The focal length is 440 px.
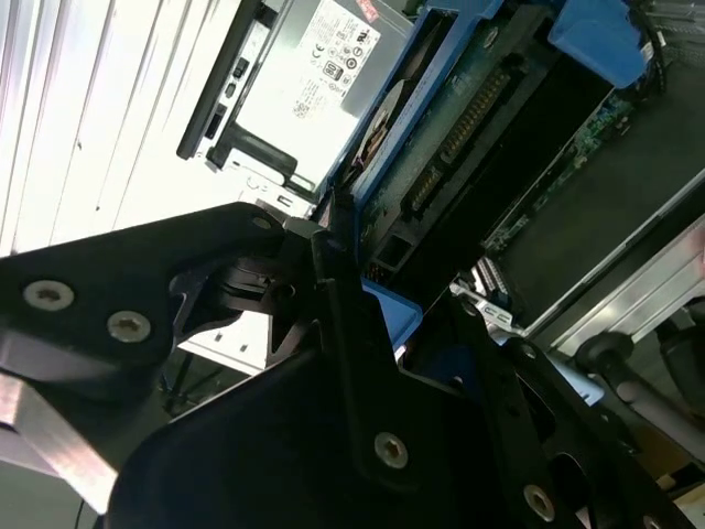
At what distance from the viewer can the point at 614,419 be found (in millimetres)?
1957

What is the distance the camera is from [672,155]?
35.7 centimetres

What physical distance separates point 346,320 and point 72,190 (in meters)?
0.54

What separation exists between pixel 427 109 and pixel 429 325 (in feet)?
0.21

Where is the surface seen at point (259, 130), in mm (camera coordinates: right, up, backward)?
(-65, 94, -311)

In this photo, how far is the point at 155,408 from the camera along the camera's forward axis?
6.9cm

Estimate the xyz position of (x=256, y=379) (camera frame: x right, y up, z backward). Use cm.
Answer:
(-1.6, -2.0, -7.3)

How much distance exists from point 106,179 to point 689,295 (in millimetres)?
768

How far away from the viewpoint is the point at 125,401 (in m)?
0.07

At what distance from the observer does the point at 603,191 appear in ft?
1.36

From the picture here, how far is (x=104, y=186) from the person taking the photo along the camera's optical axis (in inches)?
19.99

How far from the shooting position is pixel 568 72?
9.5 cm

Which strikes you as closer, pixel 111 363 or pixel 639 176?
pixel 111 363

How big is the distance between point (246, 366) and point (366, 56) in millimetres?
511

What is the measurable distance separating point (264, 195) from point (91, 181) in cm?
30.1

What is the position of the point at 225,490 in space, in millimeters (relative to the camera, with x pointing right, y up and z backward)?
(-16, -29, -56)

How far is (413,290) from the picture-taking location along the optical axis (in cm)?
12.5

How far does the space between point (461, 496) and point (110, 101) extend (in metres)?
0.51

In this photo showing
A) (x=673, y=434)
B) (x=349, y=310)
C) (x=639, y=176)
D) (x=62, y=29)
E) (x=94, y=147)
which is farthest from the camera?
(x=673, y=434)

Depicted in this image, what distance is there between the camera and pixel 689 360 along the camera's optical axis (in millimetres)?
706

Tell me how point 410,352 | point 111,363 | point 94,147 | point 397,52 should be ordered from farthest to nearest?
point 94,147 > point 397,52 > point 410,352 > point 111,363

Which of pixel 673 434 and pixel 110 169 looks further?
pixel 673 434

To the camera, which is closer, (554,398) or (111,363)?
(111,363)
